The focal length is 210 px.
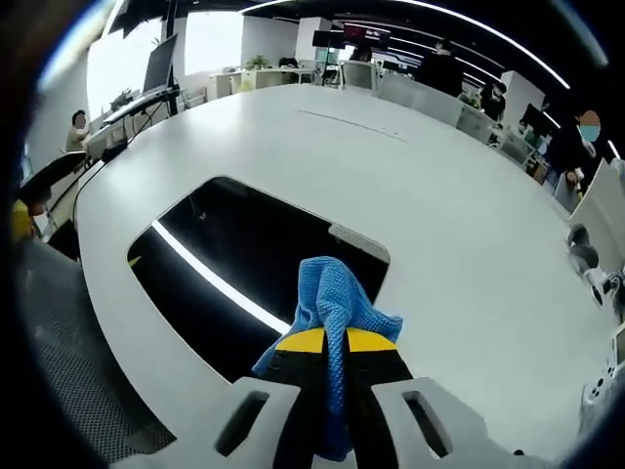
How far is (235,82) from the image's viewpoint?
3033 mm

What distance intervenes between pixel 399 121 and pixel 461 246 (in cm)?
51.5

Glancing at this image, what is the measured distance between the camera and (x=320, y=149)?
0.311 meters

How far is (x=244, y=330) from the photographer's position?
0.118m

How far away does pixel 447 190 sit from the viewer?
282mm

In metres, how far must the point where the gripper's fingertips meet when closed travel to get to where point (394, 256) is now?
0.081

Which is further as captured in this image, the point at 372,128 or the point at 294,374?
the point at 372,128

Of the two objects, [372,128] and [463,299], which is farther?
[372,128]

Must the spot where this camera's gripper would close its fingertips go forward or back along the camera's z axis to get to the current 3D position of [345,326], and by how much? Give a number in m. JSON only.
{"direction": "back", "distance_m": 0.024}

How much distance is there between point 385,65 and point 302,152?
6392mm

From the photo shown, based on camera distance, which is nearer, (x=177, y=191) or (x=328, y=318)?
(x=328, y=318)

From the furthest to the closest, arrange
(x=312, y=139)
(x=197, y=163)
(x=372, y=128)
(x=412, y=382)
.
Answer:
(x=372, y=128) > (x=312, y=139) > (x=197, y=163) > (x=412, y=382)

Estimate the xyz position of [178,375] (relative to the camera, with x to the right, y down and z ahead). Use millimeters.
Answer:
(-101, 94, 89)

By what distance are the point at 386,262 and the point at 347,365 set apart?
10.5 cm

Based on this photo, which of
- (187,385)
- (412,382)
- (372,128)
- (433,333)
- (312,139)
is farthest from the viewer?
(372,128)

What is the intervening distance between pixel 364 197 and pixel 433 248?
3.77 inches

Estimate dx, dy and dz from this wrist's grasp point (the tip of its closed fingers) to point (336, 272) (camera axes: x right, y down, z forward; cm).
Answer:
(-0.4, -3.3, 0.8)

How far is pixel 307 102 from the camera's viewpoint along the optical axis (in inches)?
22.52

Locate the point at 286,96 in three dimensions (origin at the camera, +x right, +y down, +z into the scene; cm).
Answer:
(-15.0, -53.8, 64.0)

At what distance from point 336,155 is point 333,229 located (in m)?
0.163

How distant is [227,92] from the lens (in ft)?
10.565

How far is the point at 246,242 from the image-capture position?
0.545 ft

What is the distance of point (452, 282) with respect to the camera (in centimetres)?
16.5

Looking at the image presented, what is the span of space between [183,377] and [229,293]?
0.075 meters

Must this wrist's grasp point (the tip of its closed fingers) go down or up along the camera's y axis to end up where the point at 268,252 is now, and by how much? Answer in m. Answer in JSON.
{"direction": "up", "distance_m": 0.044}

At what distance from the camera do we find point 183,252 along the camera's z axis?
0.493 ft

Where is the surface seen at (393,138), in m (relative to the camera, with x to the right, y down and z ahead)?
(0.149, -0.222, 0.405)
